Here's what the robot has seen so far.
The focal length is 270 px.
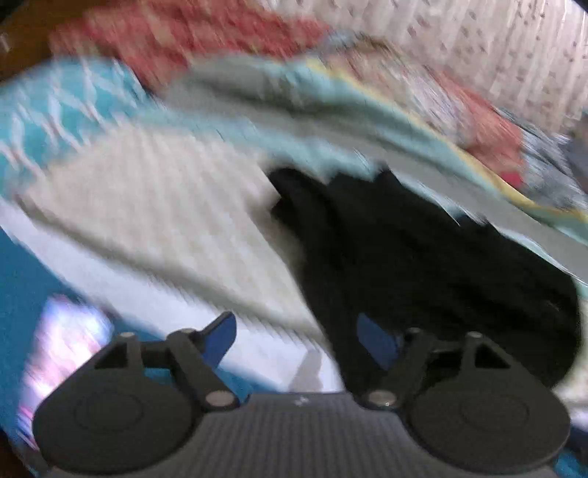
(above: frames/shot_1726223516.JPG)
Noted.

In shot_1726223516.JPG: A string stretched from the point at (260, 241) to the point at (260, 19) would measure 807 millimetres.
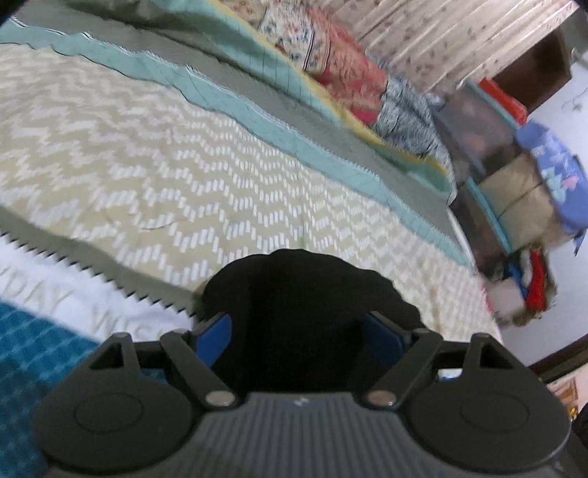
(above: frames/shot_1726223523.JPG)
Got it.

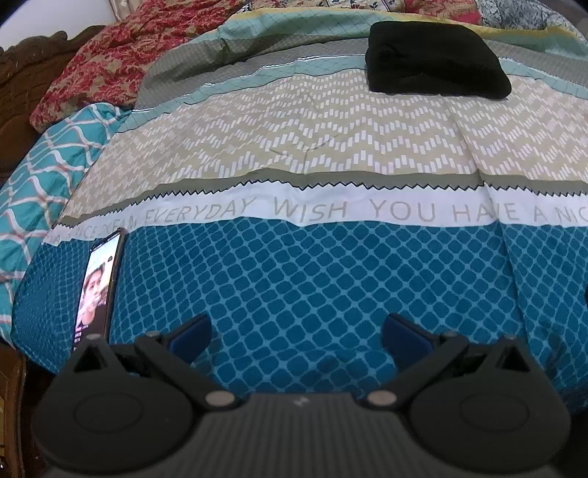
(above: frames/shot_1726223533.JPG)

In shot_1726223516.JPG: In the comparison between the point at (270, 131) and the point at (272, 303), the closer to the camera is the point at (272, 303).
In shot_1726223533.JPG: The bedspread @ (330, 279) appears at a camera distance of 182 millimetres.
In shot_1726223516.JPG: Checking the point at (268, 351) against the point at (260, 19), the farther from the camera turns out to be the point at (260, 19).
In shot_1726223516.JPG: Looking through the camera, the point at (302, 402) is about 57 millimetres away.
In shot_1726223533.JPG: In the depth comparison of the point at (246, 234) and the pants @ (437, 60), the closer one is the point at (246, 234).
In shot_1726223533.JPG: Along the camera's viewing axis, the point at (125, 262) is 244 millimetres out.
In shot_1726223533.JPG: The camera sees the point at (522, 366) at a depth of 62 millimetres.
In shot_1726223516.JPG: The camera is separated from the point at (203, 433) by 45 millimetres.
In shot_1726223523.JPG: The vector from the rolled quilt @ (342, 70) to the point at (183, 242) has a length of 575 millimetres.
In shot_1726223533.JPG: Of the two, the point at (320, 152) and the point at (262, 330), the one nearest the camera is the point at (262, 330).
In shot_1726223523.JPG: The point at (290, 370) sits 127 millimetres from the camera.
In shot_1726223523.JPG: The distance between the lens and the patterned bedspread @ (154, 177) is 213 millimetres.
